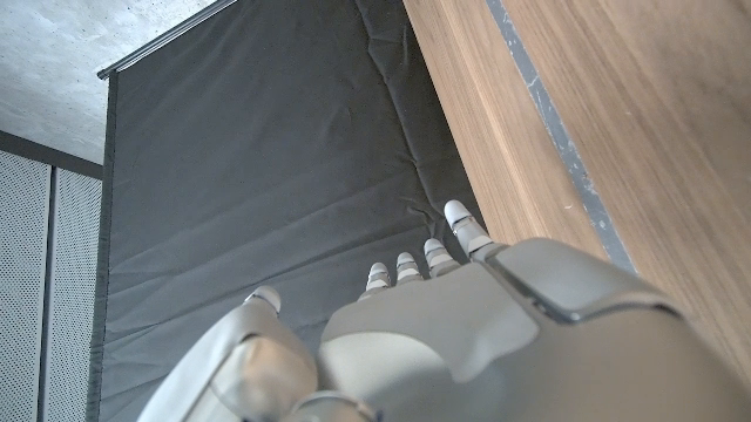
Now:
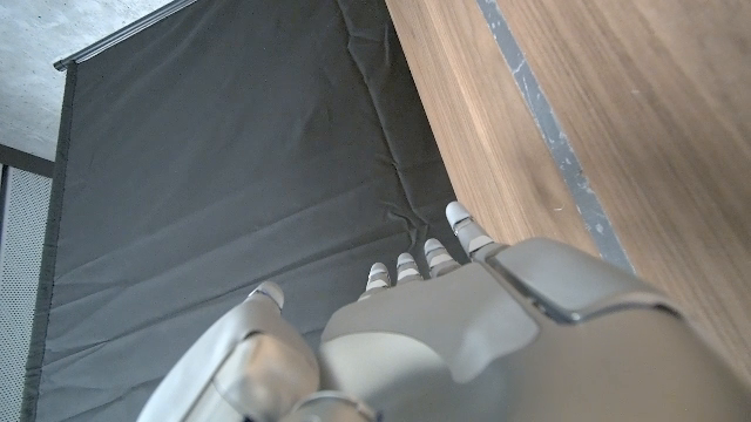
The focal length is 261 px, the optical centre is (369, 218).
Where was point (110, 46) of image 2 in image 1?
[147, 54]
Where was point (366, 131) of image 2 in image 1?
[386, 131]
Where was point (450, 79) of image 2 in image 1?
[468, 83]
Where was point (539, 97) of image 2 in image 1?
[550, 109]
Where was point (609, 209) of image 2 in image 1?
[610, 208]
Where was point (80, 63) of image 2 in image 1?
[120, 72]
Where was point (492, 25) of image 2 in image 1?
[509, 42]
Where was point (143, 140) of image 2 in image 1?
[180, 142]
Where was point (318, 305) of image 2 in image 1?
[344, 293]
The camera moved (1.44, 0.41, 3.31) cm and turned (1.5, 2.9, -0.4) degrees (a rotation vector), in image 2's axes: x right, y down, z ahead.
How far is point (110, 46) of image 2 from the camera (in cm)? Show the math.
In image 1: (147, 54)
Lens distortion: small, but non-square pixels can throw off triangulation
Depth by eye ≈ 72.2 cm
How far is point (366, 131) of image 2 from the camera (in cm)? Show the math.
In image 1: (386, 131)
Lens distortion: small, but non-square pixels can throw off triangulation
Depth by eye ≈ 50.1 cm
